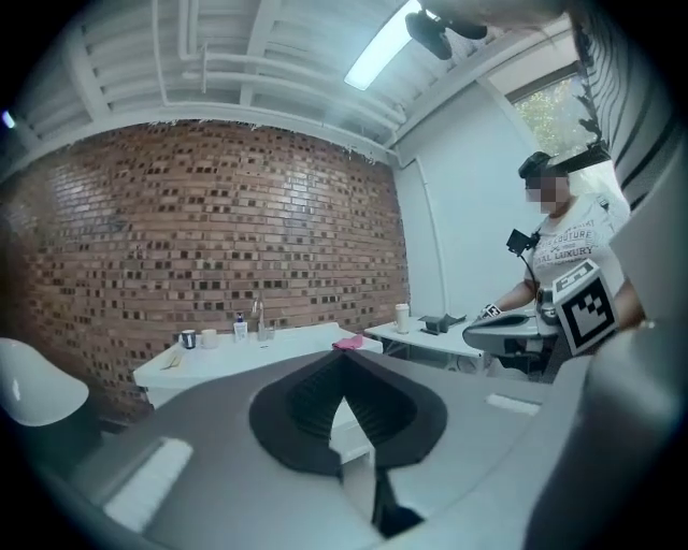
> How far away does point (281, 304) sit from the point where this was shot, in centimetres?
101.2 cm
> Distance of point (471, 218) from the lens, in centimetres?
111.7 cm
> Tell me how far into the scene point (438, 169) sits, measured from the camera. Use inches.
52.6 in
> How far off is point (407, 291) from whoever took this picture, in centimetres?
163.1 cm
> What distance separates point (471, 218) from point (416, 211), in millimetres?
580 mm
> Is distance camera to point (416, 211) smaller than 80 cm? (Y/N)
N
